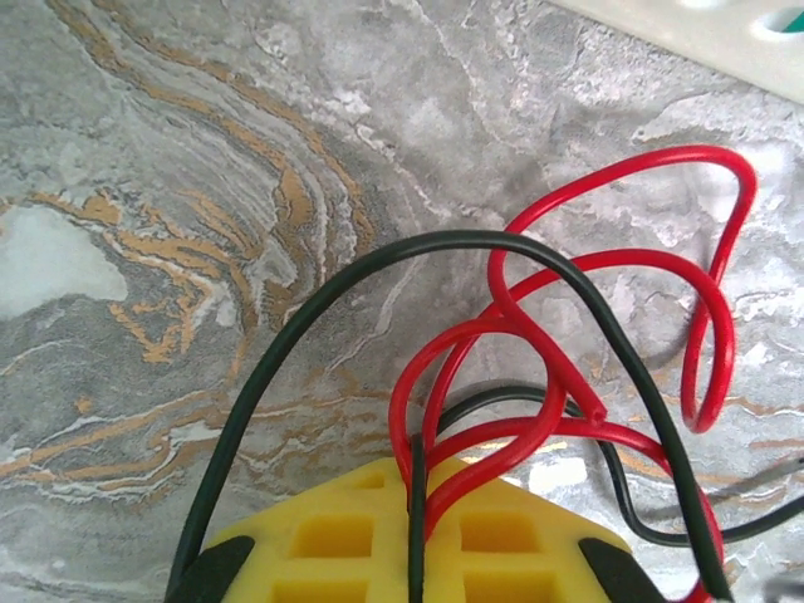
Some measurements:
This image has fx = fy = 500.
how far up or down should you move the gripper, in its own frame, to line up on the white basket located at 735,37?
Up: 77 mm.
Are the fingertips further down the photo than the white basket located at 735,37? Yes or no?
Yes.
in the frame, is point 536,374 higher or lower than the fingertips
Higher.
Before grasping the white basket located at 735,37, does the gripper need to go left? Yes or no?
No.
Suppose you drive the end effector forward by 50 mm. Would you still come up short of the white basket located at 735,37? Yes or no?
No.
